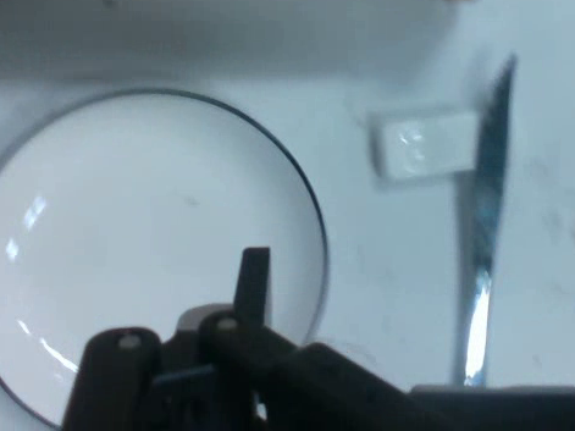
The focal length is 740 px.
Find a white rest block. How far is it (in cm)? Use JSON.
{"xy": [418, 147], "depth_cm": 37.8}
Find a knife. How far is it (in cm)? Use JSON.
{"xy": [487, 189], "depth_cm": 38.7}
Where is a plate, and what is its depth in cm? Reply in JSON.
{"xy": [119, 217], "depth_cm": 38.3}
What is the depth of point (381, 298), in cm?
38.9
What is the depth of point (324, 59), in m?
0.397
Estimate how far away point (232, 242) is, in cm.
38.6
